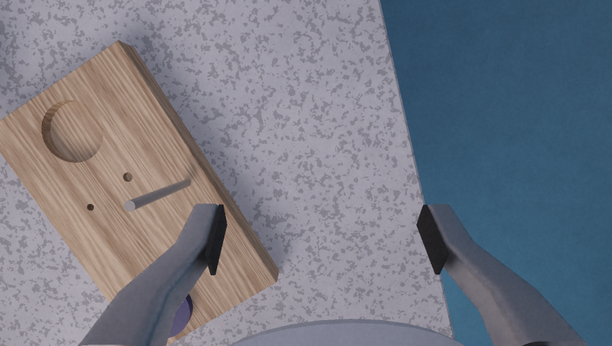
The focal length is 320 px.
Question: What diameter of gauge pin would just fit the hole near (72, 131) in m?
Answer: 0.041

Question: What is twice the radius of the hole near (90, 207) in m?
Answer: 0.005

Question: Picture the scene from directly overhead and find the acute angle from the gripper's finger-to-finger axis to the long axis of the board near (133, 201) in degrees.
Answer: 58

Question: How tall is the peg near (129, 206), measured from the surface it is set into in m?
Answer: 0.070

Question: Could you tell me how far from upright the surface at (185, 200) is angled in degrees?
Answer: 90

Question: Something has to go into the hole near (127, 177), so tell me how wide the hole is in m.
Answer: 0.006

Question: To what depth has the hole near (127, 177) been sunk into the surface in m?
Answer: 0.004

